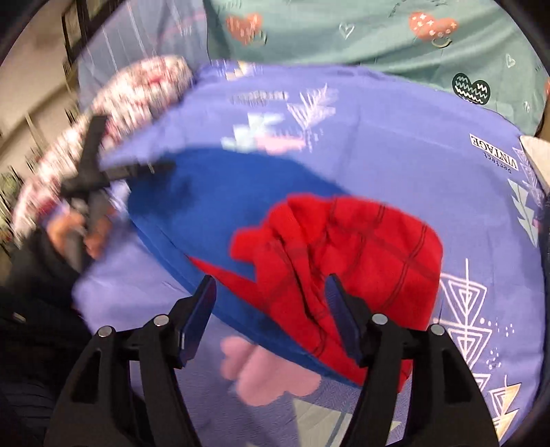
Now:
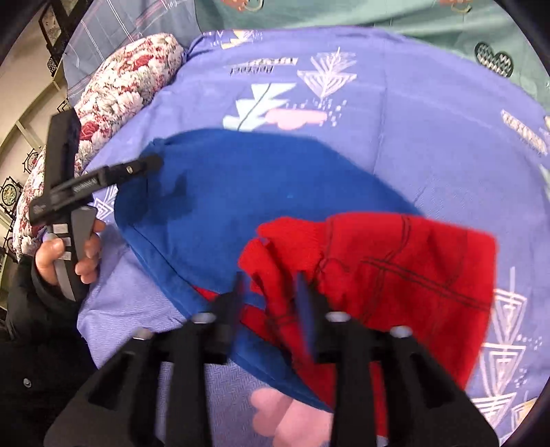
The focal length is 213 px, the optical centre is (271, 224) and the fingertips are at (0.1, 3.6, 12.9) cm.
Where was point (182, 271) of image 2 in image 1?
[182, 247]
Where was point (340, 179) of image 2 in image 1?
[310, 189]
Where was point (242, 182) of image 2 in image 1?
[233, 187]
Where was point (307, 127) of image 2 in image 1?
[288, 151]
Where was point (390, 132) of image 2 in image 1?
[356, 156]
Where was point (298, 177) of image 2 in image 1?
[275, 185]
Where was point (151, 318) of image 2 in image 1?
[147, 286]
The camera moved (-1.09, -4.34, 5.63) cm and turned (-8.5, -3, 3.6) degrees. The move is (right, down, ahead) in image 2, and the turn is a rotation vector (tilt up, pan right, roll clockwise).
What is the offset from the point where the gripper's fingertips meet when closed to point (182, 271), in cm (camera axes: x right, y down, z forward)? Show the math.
Same point in image 1: (182, 247)
Lens distortion: small
With the camera's turn undone = (182, 247) rotated by (8.5, 3, -3.6) degrees = (196, 220)
Disparity in y = 220 - 271 = -51 px
Pixels from centre = 220 - 224 = -4 px
Depth = (focal length × move down - pixels from centre × move ahead) / disparity = (213 × (-4.34) - (-4) × 5.63) / (-51) = (-924.42 - (-22.52)) / (-51) = -901.9 / (-51) = 17.7 cm
Right of the camera ≈ -8.1 cm
Down from the camera ≈ 4.2 cm
From the fingertips = (right, down, depth) - fingertips = (-8.1, 4.2, 17.7) - (0.1, 3.6, 12.9) = (-8.2, 0.6, 4.8) cm
Between the fingers? no
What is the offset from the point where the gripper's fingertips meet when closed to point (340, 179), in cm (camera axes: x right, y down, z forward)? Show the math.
Same point in image 1: (310, 189)
Lens distortion: small
With the camera's turn undone = (310, 189) rotated by (8.5, 3, -3.6) degrees = (320, 152)
Disparity in y = 152 - 179 = -27 px
Pixels from centre = 152 - 224 = -72 px
Depth = (focal length × move down - pixels from centre × move ahead) / disparity = (213 × (-4.34) - (-72) × 5.63) / (-27) = (-924.42 - (-405.36)) / (-27) = -519.06 / (-27) = 19.2 cm
Right of the camera ≈ 6.5 cm
Down from the camera ≈ -4.3 cm
From the fingertips = (right, down, depth) - fingertips = (6.5, -4.3, 19.2) - (0.1, 3.6, 12.9) = (6.4, -7.9, 6.3) cm
Between the fingers? no
